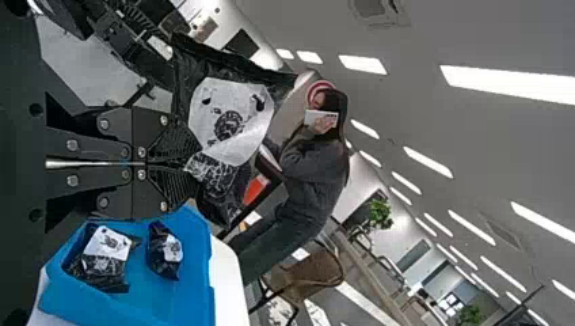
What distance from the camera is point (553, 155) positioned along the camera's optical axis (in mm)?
2710

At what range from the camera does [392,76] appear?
4.02 m

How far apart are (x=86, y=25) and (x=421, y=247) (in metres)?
9.92

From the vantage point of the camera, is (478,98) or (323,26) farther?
(323,26)

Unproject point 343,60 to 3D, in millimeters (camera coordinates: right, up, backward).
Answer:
(869, 1705, -4955)

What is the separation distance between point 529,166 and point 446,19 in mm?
1882

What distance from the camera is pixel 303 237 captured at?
1633mm

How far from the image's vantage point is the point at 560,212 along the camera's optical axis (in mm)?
3338

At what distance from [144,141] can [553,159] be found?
11.874ft

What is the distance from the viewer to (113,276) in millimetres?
407

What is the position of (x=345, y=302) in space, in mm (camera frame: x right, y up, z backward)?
(765, -2030, -4238)

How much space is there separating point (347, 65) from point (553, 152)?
3.17 m

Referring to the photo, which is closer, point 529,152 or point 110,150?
point 110,150

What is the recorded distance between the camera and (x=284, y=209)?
1690 millimetres

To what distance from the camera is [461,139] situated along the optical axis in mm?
3852

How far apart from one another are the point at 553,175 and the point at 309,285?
2.80 m

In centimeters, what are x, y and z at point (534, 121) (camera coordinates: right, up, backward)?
(214.3, 35.4, -257.6)

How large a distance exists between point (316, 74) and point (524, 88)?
16.007 ft

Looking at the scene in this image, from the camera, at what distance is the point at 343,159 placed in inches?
61.76

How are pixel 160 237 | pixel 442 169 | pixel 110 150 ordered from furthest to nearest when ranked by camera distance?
1. pixel 442 169
2. pixel 160 237
3. pixel 110 150

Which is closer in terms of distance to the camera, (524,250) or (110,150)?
(110,150)

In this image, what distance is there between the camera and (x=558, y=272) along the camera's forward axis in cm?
477.1

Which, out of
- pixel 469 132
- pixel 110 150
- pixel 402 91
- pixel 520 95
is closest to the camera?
pixel 110 150
